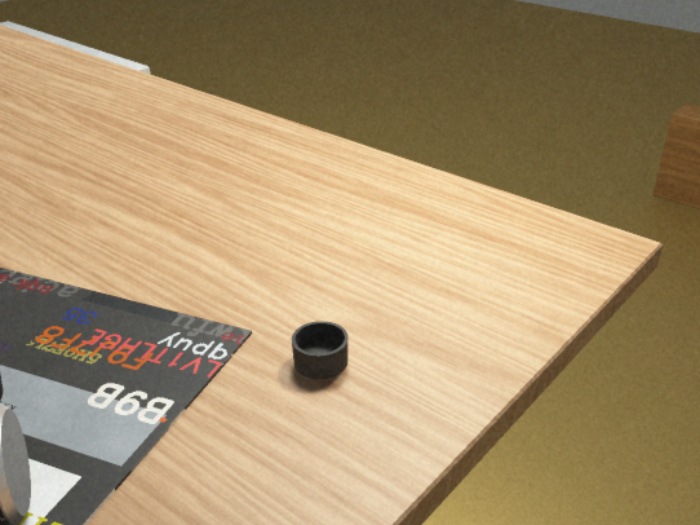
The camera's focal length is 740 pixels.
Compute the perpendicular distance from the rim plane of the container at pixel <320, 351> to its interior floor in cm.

1.6

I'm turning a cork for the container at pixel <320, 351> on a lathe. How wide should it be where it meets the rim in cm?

3.4

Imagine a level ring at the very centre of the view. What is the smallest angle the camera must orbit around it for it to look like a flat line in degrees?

32

